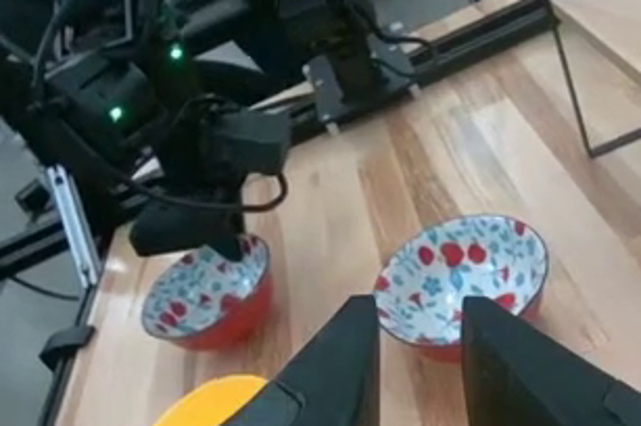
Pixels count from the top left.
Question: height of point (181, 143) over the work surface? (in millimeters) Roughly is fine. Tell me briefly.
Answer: Its height is 165 mm.

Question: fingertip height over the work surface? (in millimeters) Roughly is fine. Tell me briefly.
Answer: I'd estimate 283 mm.

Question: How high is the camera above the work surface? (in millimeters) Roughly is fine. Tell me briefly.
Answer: The camera is at 360 mm.

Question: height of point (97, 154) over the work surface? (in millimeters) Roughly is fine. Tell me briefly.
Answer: Its height is 207 mm.

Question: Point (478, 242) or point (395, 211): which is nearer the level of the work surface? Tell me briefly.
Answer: Point (395, 211) is lower.

